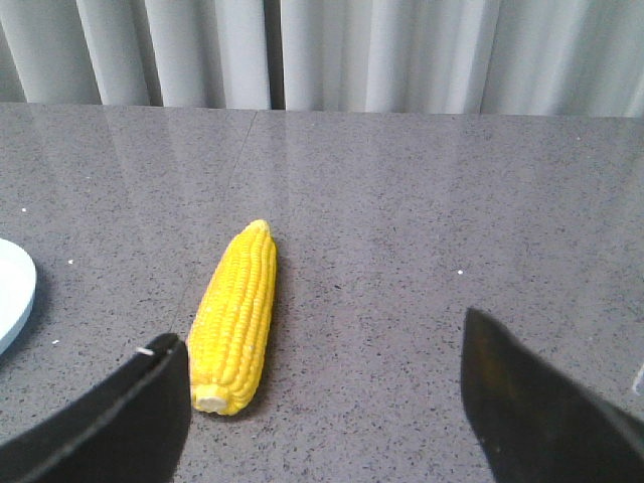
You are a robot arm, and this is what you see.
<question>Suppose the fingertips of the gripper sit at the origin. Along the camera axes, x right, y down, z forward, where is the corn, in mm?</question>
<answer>[-59, 32, 192]</answer>
